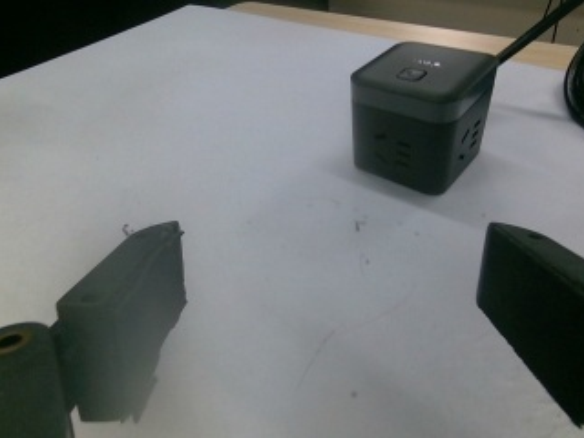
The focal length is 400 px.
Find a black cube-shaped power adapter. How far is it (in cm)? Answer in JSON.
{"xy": [422, 86], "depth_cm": 18.7}
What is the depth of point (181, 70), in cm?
39.3
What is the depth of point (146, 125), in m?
0.32
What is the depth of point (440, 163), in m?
0.20
